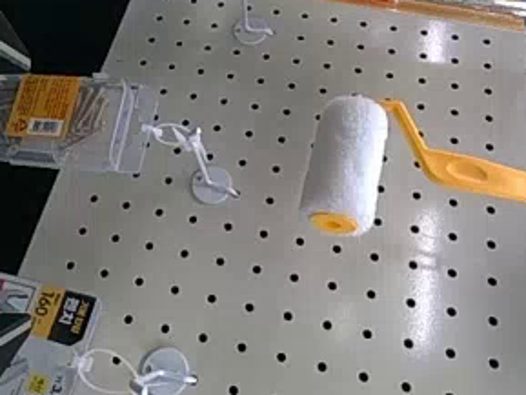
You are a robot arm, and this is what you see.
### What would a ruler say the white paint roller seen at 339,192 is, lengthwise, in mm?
82 millimeters

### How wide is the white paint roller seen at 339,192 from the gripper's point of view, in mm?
39 millimeters

